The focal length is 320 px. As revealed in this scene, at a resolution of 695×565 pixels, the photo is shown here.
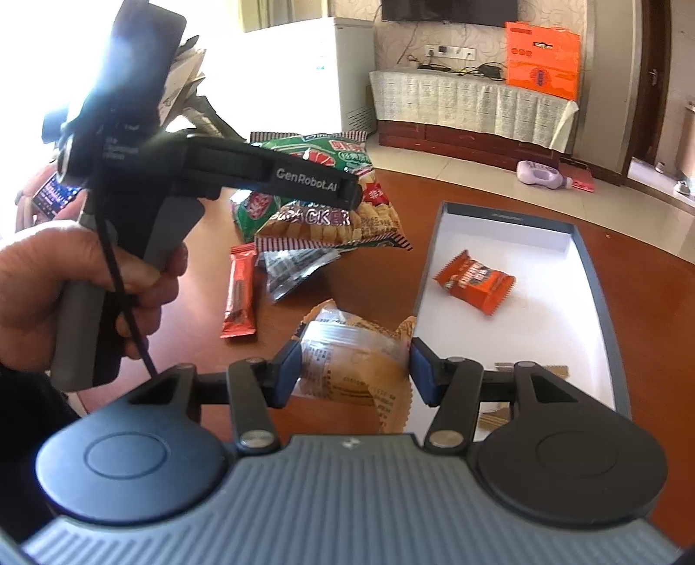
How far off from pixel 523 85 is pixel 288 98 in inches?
56.93

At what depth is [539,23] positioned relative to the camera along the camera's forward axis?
1.329m

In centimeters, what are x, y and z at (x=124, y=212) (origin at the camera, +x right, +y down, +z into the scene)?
(-10.7, -2.5, 12.1)

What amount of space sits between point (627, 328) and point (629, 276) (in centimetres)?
10.4

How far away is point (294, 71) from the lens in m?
1.730

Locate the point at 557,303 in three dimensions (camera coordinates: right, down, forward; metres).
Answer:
(0.205, 0.038, 0.276)

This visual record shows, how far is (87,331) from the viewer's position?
115 mm

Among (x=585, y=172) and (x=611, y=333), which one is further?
(x=585, y=172)

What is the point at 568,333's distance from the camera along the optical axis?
24.5 cm

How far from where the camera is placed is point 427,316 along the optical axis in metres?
0.280

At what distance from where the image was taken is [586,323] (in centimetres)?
24.5

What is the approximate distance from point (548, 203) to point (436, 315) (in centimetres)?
145.7

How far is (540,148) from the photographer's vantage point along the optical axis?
150.9cm

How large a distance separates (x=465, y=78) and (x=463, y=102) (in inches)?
7.03

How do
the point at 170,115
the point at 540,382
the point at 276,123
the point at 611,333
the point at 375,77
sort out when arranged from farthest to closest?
the point at 276,123 > the point at 375,77 > the point at 170,115 > the point at 611,333 > the point at 540,382

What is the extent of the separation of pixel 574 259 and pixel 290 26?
1.996m

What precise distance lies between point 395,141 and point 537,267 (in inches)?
73.10

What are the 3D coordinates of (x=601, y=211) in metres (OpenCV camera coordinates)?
(1.312, -0.288, 1.319)

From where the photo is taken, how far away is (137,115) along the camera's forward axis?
0.341 feet

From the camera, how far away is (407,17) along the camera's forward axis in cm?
168.4

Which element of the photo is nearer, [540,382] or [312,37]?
[540,382]

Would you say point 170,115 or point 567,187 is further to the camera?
point 567,187

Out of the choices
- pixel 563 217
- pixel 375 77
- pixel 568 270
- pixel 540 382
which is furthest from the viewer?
pixel 375 77
